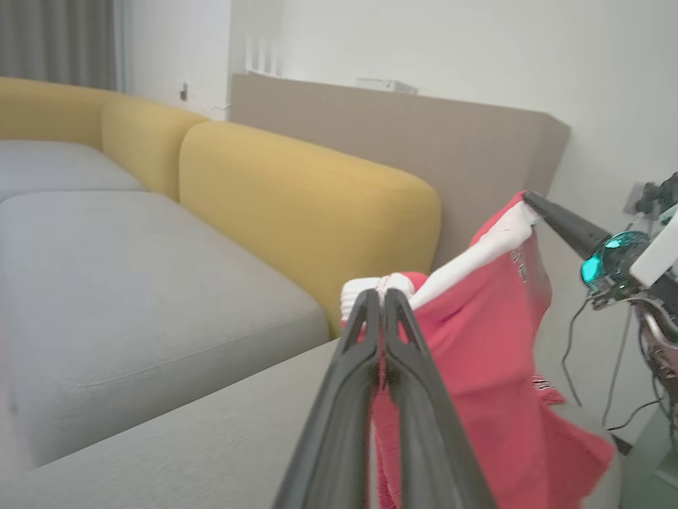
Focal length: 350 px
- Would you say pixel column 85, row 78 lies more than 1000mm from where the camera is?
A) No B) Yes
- B) Yes
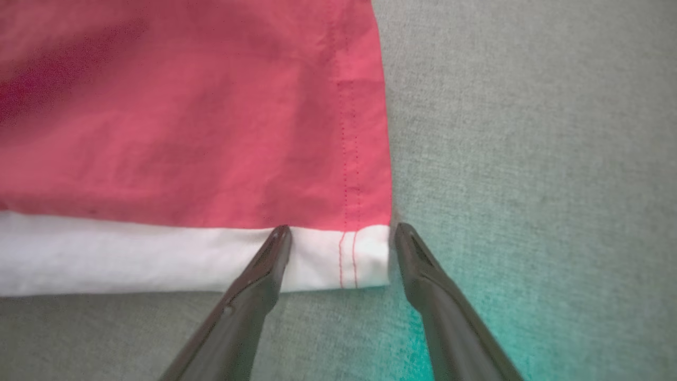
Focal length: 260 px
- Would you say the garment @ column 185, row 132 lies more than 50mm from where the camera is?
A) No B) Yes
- B) Yes
